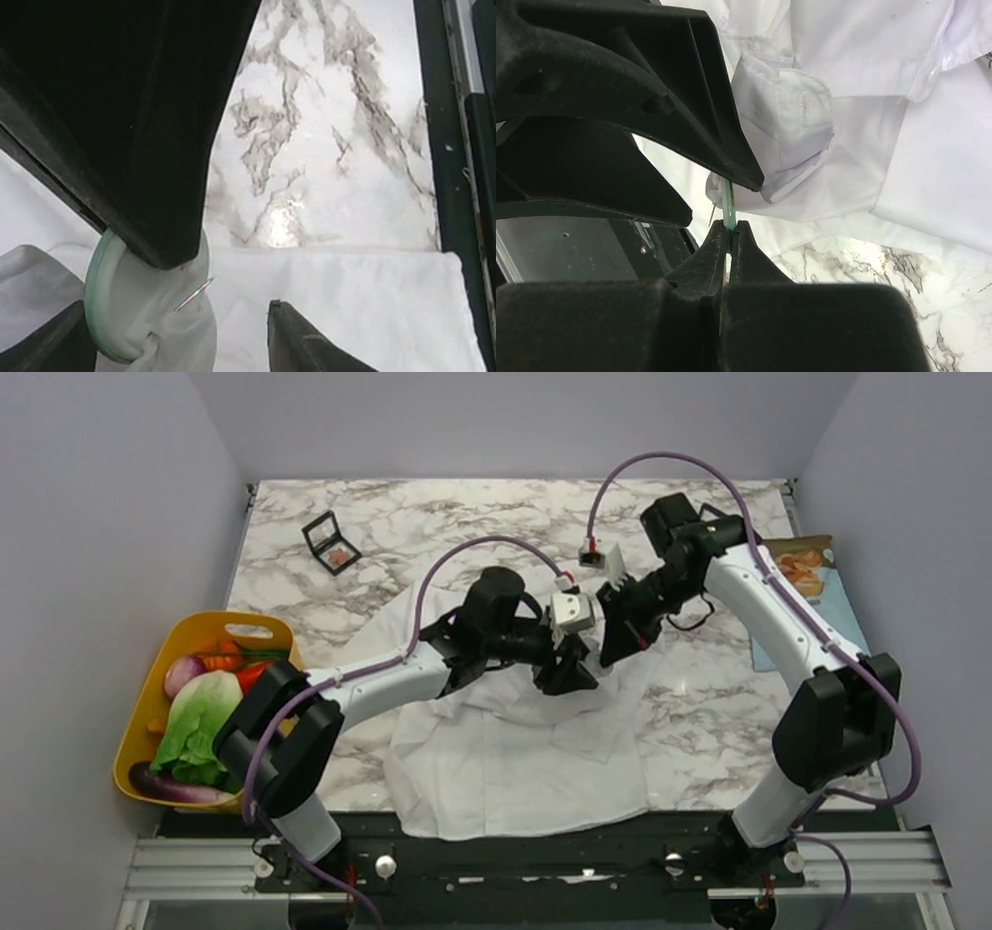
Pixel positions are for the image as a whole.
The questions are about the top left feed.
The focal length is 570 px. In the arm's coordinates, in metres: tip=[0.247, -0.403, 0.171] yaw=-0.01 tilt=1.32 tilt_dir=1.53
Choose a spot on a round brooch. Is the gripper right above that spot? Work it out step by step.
Round brooch: at (117, 303)
Where the gripper would land: (180, 315)
Offset right in the picture: about -0.016 m
Offset up in the picture: about -0.004 m
Picture right, in the arm's axes = (cos(yaw), sin(yaw)) = (cos(-0.01), sin(-0.01)) = (1.000, -0.010)
Picture up, in the arm's axes = (-sin(yaw), cos(yaw)) = (0.010, 1.000)
Move = offset right * picture right + offset up * picture up = -0.016 * (1.000, -0.010) + (-0.004) * (0.010, 1.000) = (-0.016, -0.004) m
New position = tip + move = (0.247, -0.403) + (-0.016, -0.004) = (0.231, -0.407) m
Length of the move = sqrt((-0.016)^2 + (-0.004)^2) = 0.016 m
Lined up (within 0.02 m)? 0.016 < 0.02, so yes
